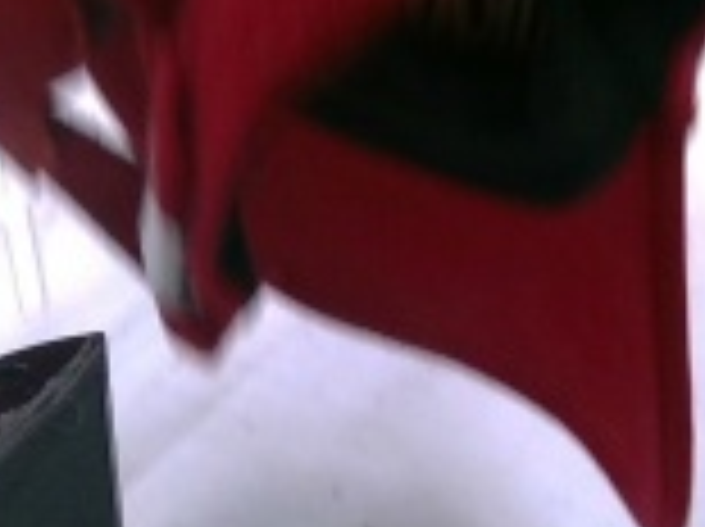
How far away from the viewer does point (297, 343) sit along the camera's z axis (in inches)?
14.09

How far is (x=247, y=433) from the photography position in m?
0.323

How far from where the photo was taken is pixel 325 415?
329mm

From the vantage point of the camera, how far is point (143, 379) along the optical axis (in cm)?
34.4

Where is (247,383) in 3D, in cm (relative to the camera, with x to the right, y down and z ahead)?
(-3.6, 4.2, 34.1)

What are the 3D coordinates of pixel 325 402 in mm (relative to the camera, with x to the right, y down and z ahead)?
(-9, 48, 335)

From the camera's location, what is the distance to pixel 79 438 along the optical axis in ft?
0.304

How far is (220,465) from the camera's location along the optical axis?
313mm

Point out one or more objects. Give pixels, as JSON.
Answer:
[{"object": "red cap", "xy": [379, 74]}]

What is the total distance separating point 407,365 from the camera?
0.349m

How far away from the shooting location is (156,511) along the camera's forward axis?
299mm
